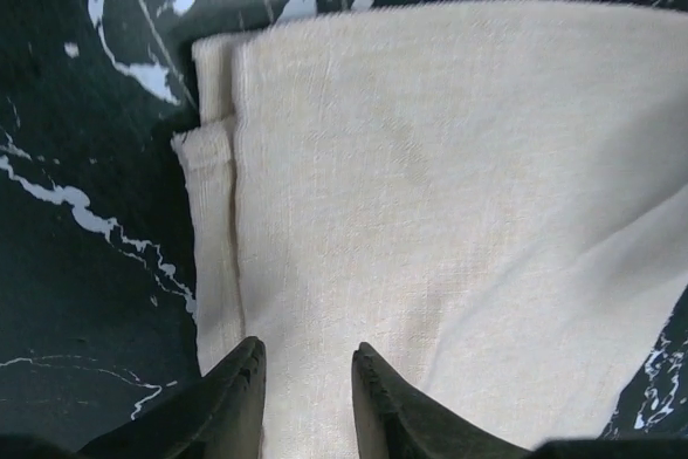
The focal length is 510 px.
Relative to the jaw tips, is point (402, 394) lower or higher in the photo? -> Lower
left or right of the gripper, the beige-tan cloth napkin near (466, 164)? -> Right
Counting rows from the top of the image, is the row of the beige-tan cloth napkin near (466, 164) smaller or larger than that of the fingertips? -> Smaller
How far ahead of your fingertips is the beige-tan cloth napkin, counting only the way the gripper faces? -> 0.06 m
